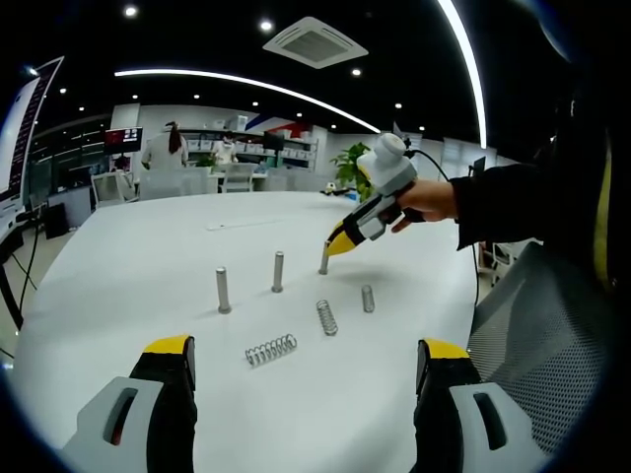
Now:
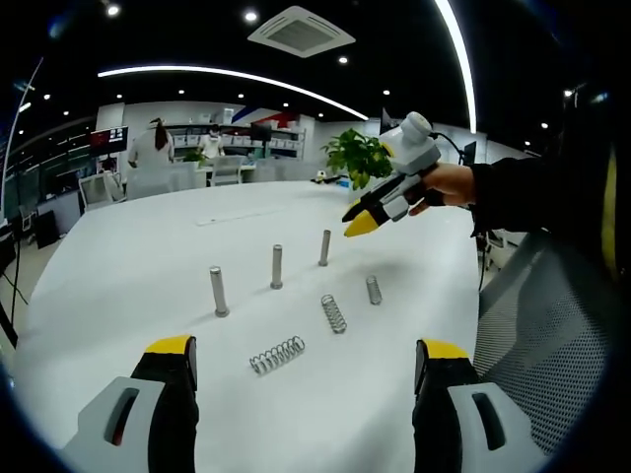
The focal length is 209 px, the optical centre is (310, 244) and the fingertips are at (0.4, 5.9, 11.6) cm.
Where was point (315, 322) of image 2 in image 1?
[309, 324]
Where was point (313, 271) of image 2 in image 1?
[312, 278]
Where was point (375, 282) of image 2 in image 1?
[370, 291]
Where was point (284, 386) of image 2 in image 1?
[275, 378]
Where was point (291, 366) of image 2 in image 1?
[284, 361]
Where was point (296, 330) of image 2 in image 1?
[290, 329]
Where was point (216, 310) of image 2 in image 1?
[219, 307]
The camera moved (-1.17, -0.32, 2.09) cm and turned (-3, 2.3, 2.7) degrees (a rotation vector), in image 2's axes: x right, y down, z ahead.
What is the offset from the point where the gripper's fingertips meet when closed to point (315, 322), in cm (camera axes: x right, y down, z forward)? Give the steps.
In image 1: (309, 324)
Lens distortion: small
Without the rotation = (309, 324) rotated by (3, -2.3, -2.7) degrees = (304, 312)
Disparity in x = 304 - 315 = -11 px
Pixels from centre = 304 - 310 = -6 px
Depth = (focal length * move right - pixels from centre * move ahead) / disparity = (209 * (-1.17) - (-6) * 2.09) / (-11) = (-244.53 - (-12.54)) / (-11) = -231.99 / (-11) = 21.1 cm
Right of the camera ~ 0.6 cm
Down from the camera ~ 8.3 cm
Offset = (right, down, depth) - fingertips = (0.6, 8.3, 21.1) - (0.4, 5.9, 11.6) = (0.2, 2.4, 9.5) cm
Between the fingers? no
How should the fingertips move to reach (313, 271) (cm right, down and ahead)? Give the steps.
In image 1: (312, 278)
Lens distortion: small
Without the rotation = (312, 278) rotated by (3, -2.3, -2.7) degrees = (305, 267)
Disparity in x = 305 - 313 = -8 px, too small to triangulate
Depth ~ 32.2 cm
Right of the camera ~ 0.3 cm
Down from the camera ~ 4.2 cm
Offset = (right, down, depth) - fingertips = (0.3, 4.2, 32.2) - (0.4, 5.9, 11.6) = (-0.1, -1.7, 20.6) cm
Between the fingers? no
